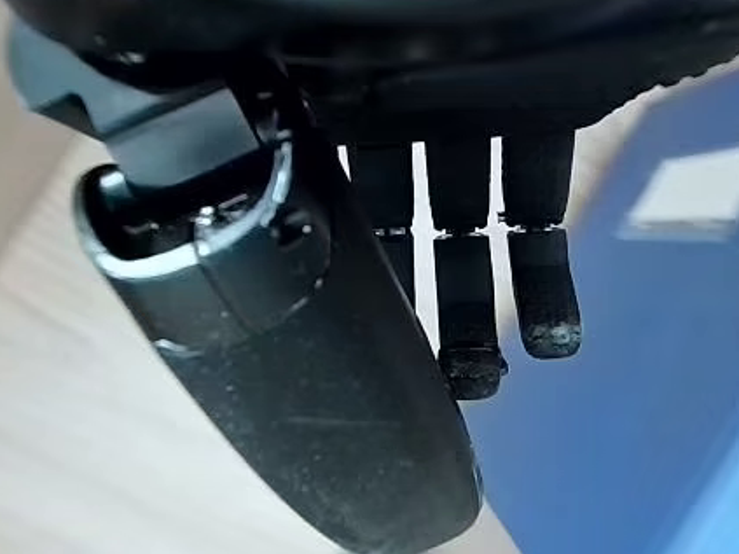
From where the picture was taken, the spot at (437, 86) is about 2.4 inches away.
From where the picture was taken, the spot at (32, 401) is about 14.6 inches away.
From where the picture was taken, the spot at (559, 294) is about 5.5 inches away.
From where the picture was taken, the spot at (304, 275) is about 2.4 inches away.
